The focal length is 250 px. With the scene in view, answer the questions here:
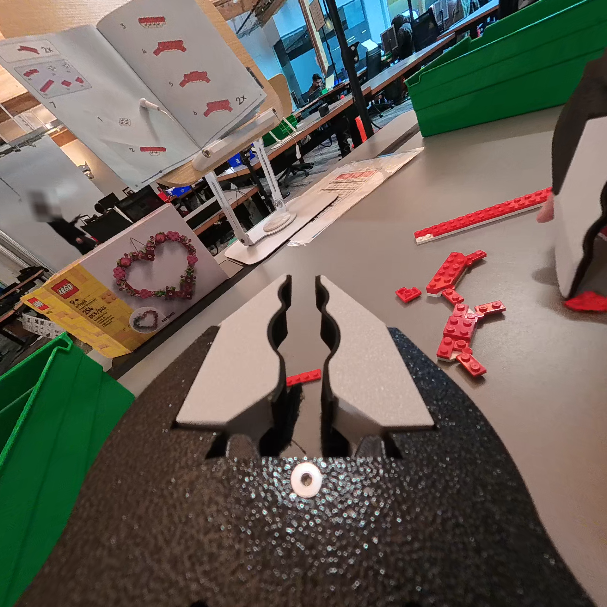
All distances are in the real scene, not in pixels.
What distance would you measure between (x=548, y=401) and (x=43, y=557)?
10.22 inches

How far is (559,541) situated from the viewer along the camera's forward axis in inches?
3.93

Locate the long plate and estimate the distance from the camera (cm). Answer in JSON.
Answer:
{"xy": [482, 213], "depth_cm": 25.0}

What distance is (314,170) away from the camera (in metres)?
4.24

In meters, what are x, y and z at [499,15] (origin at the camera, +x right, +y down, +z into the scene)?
(0.858, -1.257, 1.112)

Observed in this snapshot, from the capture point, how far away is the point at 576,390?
130mm

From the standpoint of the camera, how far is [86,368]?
0.831 feet

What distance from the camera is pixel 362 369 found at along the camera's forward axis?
0.08 m

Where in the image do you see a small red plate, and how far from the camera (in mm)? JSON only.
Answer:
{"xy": [303, 376], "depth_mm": 208}

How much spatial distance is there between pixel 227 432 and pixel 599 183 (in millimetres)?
226

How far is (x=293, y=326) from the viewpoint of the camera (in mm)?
268

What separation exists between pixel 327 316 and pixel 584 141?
0.620ft

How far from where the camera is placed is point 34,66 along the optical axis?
0.865 feet

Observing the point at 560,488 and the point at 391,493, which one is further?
the point at 560,488

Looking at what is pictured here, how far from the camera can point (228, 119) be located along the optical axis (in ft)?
1.20

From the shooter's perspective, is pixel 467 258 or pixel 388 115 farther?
pixel 388 115

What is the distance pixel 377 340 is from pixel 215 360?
0.180 feet

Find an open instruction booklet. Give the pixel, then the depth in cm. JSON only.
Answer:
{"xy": [131, 82], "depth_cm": 32.2}

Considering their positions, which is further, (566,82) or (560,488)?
(566,82)

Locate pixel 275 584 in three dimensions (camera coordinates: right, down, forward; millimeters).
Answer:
(-4, 42, 38)

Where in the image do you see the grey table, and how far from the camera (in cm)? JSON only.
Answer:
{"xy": [377, 262], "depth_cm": 28.3}
